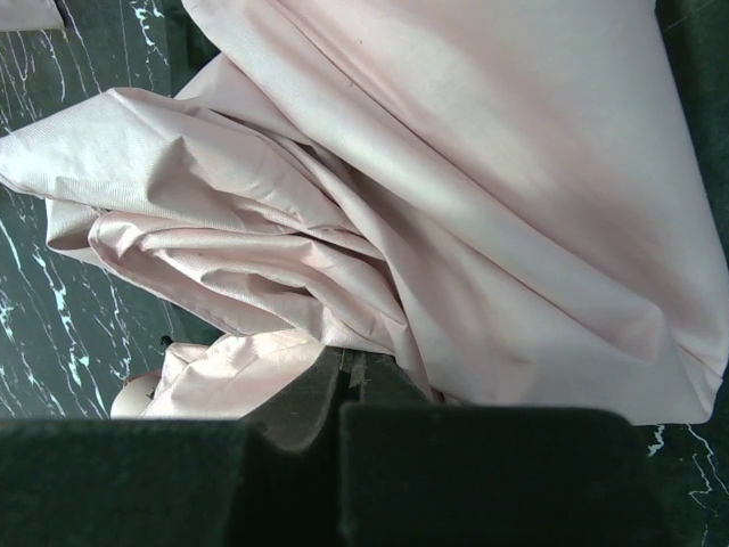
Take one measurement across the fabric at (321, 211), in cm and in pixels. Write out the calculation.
Physical span: about 15.6 cm
Endpoints: (48, 211), (709, 211)
Span in pixels = 709 - 48 = 661 px
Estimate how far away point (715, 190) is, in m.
0.092
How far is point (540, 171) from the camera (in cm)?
9.9
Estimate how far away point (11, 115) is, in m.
0.242
